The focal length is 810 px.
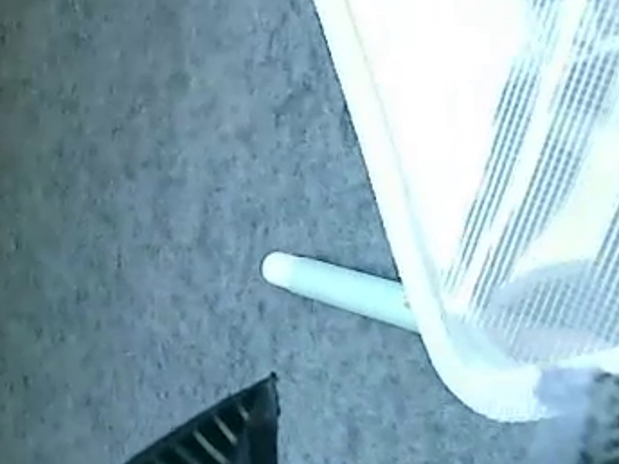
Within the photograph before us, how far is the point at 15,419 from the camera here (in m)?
0.386

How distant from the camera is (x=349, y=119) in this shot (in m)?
0.235

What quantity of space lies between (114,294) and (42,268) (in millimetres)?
55

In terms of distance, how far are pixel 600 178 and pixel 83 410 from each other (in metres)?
0.243

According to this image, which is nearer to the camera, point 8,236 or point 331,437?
point 331,437

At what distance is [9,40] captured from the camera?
368 mm

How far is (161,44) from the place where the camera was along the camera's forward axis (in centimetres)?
29.4

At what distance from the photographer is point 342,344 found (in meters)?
0.242

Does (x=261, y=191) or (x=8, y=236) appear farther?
(x=8, y=236)

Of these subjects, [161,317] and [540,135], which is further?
[161,317]

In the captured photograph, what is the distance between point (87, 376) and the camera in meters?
0.341

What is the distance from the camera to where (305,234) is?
25.0cm

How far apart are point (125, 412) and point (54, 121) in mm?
125

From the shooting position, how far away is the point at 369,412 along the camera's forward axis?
23.6cm

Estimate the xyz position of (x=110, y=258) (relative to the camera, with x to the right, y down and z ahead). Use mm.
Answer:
(-79, 10, 323)

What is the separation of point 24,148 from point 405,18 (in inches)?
8.46

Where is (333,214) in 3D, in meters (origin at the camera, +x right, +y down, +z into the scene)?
(0.007, -0.005, 0.242)

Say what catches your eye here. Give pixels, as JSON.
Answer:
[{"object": "clear mesh pouch", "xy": [605, 96]}]
